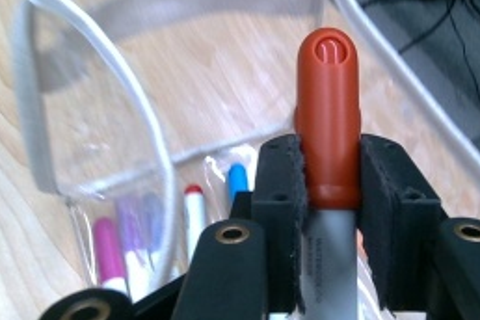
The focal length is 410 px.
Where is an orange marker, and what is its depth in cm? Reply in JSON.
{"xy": [326, 121], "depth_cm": 10.9}
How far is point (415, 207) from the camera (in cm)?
7.5
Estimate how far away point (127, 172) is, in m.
0.32
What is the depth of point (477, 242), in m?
0.07
